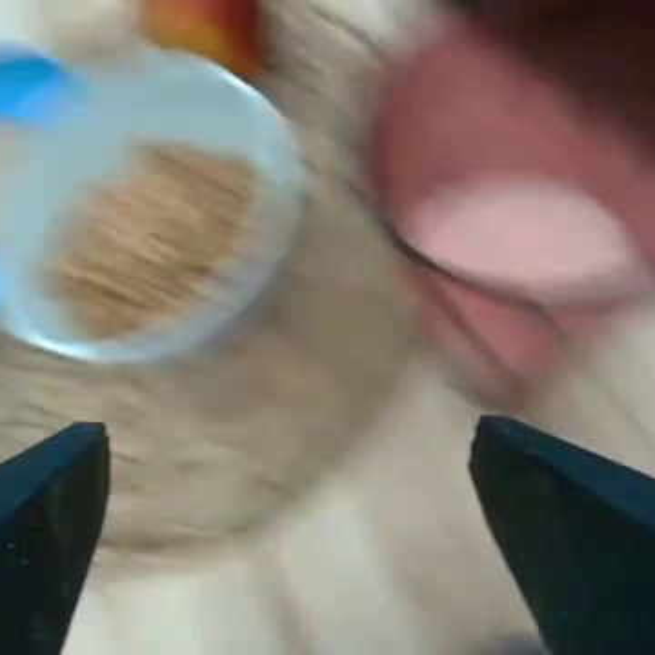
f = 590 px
Question: Scanning the photo from its left edge to its right, does the centre come after or before the blue plate at pixel (11, 84)?
Answer: after

Question: In which direction, left or right, would the white bowl at pixel (171, 99) travel across the frame if it were brought toward the middle?
Answer: right

Question: Which vertical line of a 3x3 composition grid lies farther from the white bowl at pixel (171, 99): right or left?
Answer: right

Question: In photo terms, if a rope tied to the blue plate at pixel (11, 84) is pulled rightwards, does the blue plate at pixel (11, 84) move away from the centre or toward the centre?
Answer: toward the centre

